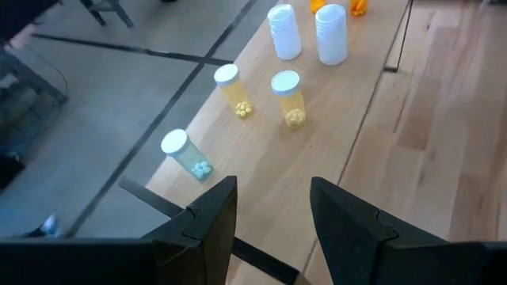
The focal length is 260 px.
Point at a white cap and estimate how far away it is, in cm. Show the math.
Location: (283, 81)
Opposite edges: (271, 83), (299, 83)
Size in the image = 299 - 271 = 28 px
Physical size ~ 2.6 cm
Depth = focal length * physical size / size in the image = 260 * 2.6 / 28 = 24.1 cm
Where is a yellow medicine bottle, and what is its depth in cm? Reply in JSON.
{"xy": [227, 79], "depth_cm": 26.3}
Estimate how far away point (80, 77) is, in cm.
264.2
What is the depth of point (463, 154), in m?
0.351
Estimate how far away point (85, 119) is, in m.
2.200
